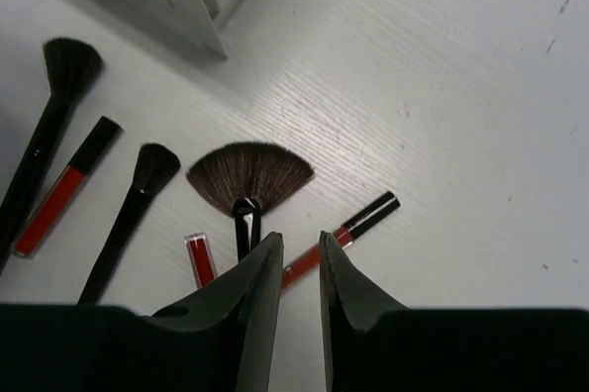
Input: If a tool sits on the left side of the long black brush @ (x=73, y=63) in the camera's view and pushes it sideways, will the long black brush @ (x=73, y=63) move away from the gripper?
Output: No.
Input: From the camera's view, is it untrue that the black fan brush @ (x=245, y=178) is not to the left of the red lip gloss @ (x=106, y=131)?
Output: No.
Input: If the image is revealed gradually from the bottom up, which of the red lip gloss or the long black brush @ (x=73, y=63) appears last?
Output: The long black brush.
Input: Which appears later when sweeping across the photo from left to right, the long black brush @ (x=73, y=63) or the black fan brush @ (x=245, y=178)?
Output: The black fan brush.
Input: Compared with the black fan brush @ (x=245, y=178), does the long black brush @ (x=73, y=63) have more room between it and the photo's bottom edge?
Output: Yes.
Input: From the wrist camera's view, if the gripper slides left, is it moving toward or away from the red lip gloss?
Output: Toward.
